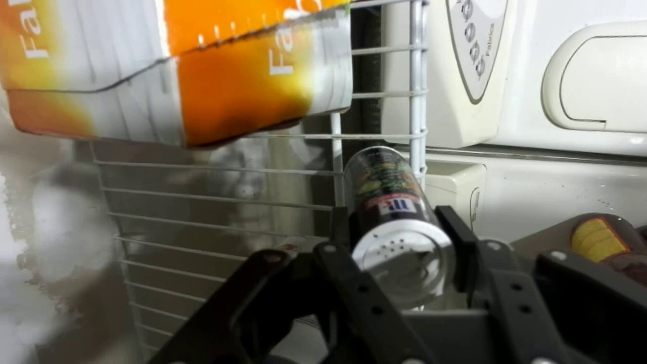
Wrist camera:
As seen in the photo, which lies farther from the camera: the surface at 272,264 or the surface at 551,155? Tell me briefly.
It's the surface at 551,155.

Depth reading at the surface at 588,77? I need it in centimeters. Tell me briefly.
That's 42.5 centimetres.

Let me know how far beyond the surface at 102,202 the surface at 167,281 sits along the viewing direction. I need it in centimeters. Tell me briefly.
Close to 6.2 centimetres.

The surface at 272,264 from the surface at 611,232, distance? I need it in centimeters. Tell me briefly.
About 44.5 centimetres apart.

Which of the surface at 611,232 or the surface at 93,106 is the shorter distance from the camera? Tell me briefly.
The surface at 93,106 is nearer.

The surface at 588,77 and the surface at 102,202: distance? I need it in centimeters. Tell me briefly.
It's about 55.0 centimetres.

